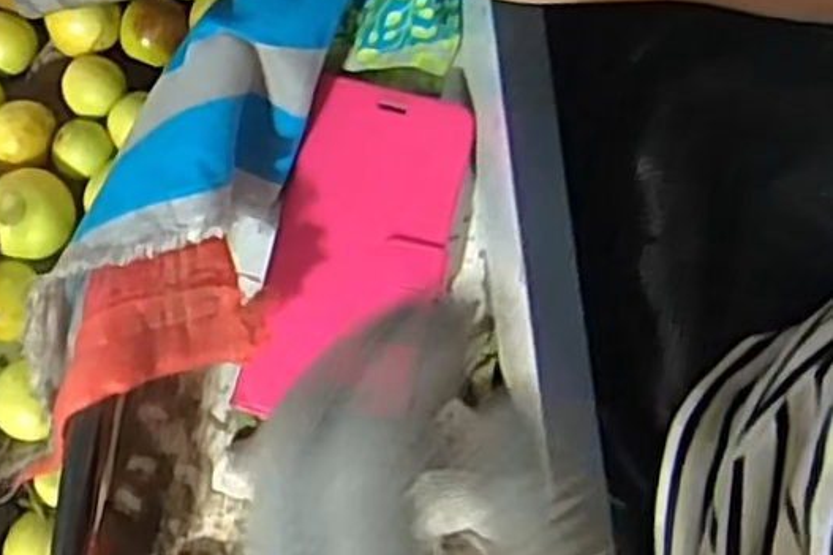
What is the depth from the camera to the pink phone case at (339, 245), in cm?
46.3
